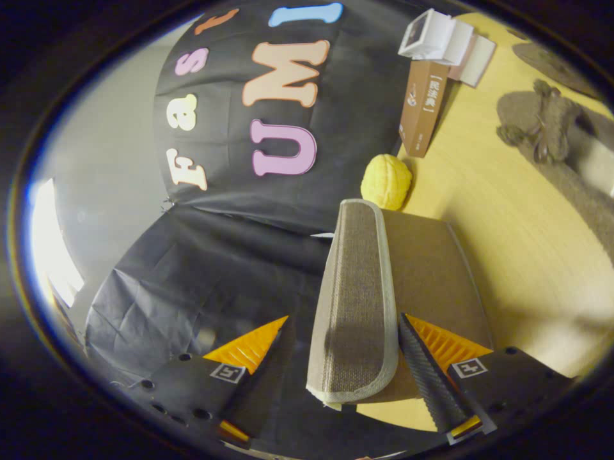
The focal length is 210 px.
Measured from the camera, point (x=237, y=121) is 782 mm away.
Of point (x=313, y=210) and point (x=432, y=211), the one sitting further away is point (x=313, y=210).
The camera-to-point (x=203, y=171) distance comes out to 1041 mm.
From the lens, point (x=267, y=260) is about 987 mm away.
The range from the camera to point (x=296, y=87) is 622 mm.
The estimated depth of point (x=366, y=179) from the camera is 510 mm.
